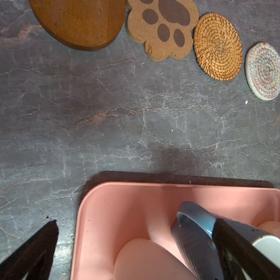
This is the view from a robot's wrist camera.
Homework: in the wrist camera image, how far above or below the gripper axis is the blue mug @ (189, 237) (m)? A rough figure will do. down: 0.09m
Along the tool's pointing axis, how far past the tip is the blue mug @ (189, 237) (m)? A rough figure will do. 0.05m
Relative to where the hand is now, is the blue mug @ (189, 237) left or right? right
